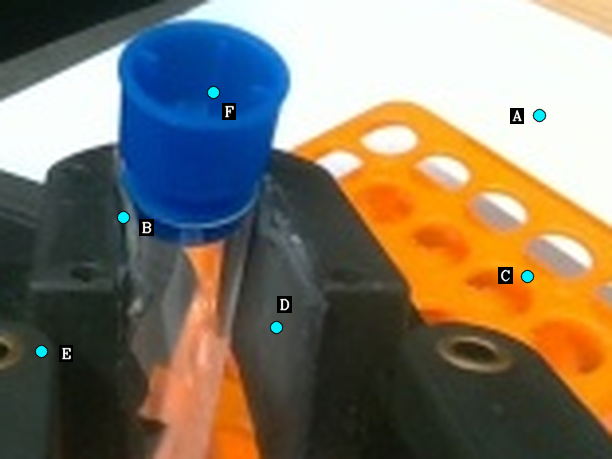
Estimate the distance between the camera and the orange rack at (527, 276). 259 millimetres
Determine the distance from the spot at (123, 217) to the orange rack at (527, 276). 194 millimetres
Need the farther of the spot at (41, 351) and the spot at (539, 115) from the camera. the spot at (539, 115)
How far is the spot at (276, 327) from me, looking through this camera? 85 millimetres
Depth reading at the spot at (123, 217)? 81 millimetres
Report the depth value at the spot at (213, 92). 74 millimetres
